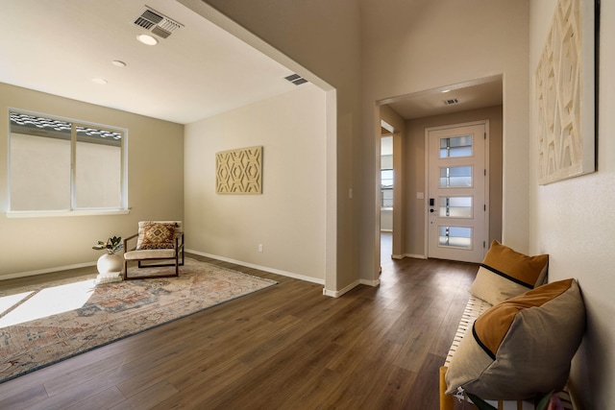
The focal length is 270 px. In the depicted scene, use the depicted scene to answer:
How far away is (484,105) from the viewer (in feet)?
15.1

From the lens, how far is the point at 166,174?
5.70 metres

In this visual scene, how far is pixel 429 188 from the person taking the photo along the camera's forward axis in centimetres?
524

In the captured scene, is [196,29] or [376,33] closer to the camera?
[196,29]

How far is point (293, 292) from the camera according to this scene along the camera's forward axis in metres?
3.40

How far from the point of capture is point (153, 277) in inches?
156

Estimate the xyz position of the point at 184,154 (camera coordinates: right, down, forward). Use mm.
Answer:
(-2699, -1122, 5969)

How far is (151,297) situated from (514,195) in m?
4.07

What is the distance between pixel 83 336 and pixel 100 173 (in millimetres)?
3673

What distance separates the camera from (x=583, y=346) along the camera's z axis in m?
1.12

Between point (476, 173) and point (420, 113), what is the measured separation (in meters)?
1.47

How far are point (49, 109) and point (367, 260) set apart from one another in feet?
17.6

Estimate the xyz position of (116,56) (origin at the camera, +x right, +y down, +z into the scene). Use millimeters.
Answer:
(-2160, -1687, 3068)

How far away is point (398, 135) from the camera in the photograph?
527 cm

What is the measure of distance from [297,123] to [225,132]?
5.86 ft

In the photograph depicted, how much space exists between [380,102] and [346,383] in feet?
10.5

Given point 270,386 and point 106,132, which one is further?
point 106,132

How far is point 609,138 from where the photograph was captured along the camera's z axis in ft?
2.86

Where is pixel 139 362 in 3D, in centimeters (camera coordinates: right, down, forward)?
(-119, 112, 193)

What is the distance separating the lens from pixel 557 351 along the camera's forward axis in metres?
0.94

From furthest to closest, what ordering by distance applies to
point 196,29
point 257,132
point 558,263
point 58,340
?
point 257,132
point 196,29
point 58,340
point 558,263

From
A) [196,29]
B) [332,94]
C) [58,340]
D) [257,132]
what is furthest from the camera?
[257,132]

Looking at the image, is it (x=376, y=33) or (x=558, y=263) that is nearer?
(x=558, y=263)
